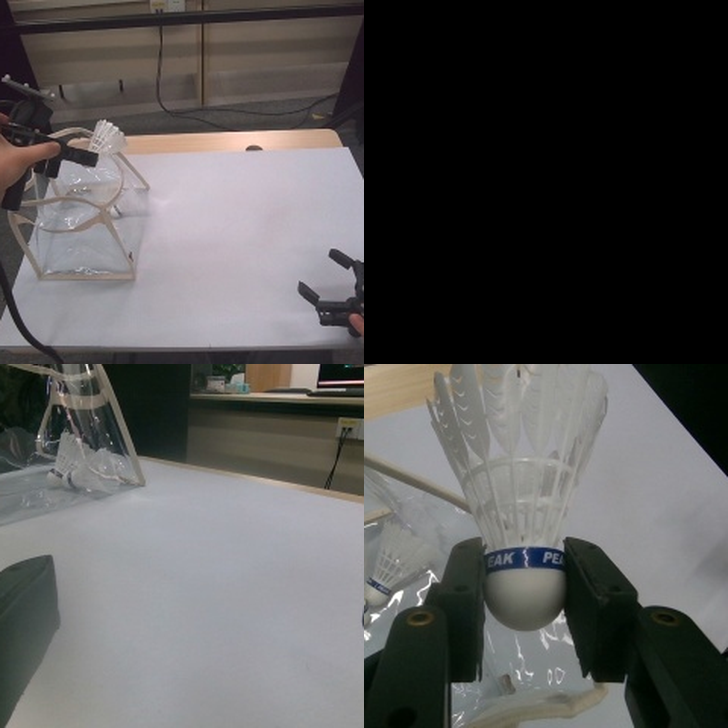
Camera-to-shuttlecock seen at (522, 478) range?
93 millimetres
How far is point (447, 413) from me, looking through this camera?
93 millimetres
Quick one: how much further out is point (612, 517) than point (372, 510)?
157 millimetres
Point (412, 449) is how far from the camera?
384 millimetres
